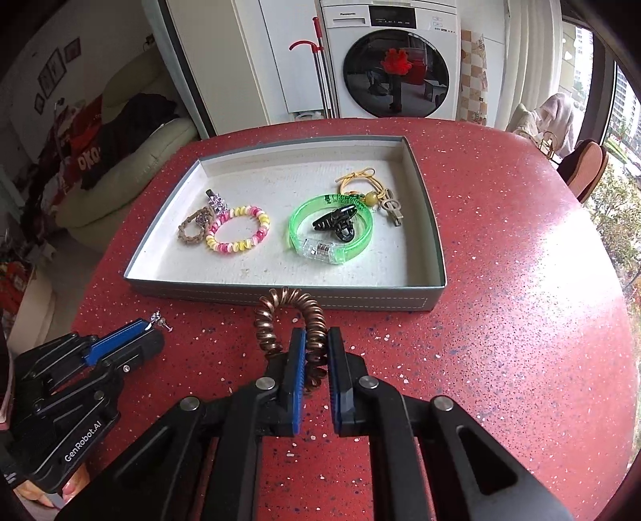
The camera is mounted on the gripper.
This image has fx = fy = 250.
Depth comparison between the point at [122, 313] and the point at [221, 89]: which is farther? I'd go with the point at [221, 89].
Tell me the distance from the camera to the point at [273, 481]. 0.121 meters or so.
Find the depth of the point at [293, 403]. 0.071 meters.
